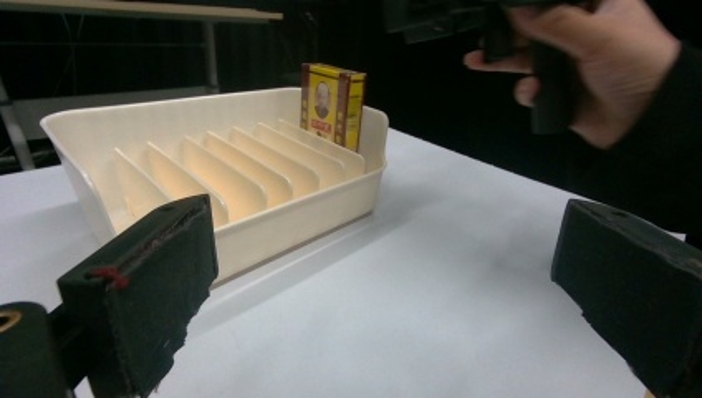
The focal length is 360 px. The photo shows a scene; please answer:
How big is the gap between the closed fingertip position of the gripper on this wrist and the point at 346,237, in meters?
0.200

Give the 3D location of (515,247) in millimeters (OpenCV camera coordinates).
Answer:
(148, 43, 322)

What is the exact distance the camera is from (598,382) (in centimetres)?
20.7

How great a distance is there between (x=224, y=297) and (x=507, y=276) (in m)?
0.215

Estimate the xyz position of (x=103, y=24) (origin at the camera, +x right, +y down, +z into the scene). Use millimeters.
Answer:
(-1055, -746, 1517)

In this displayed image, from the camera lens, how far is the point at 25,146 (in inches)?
52.38

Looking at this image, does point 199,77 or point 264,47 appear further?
point 264,47

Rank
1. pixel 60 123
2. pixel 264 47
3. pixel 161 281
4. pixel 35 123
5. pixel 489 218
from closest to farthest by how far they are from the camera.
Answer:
pixel 161 281 → pixel 60 123 → pixel 489 218 → pixel 35 123 → pixel 264 47

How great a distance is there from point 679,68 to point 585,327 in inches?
6.70

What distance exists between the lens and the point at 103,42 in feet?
5.094

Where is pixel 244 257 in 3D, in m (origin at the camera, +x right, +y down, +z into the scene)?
(-0.074, 0.040, 0.248)

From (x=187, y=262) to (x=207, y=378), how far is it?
0.145 metres

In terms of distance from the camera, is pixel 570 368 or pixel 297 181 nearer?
pixel 570 368

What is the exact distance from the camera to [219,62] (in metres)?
2.181

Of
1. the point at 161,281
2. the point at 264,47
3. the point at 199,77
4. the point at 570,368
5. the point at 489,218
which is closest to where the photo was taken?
the point at 161,281

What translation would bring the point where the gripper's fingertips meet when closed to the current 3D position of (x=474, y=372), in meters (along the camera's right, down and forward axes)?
(0.061, 0.092, 0.093)

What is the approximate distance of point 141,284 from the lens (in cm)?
5.9

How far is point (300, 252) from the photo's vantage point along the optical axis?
11.28 inches

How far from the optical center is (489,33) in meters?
0.254

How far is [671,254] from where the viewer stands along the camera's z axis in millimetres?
62

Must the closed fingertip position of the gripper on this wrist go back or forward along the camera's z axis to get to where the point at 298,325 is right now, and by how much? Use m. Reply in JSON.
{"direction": "forward", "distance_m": 0.110}

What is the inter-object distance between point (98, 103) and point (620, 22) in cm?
177.9

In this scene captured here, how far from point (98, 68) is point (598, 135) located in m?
1.935

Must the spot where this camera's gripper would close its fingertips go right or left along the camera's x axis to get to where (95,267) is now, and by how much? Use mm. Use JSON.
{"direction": "left", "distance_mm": 49}

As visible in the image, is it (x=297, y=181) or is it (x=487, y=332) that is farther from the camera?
(x=297, y=181)

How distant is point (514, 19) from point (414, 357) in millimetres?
226

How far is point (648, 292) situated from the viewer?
0.065 m
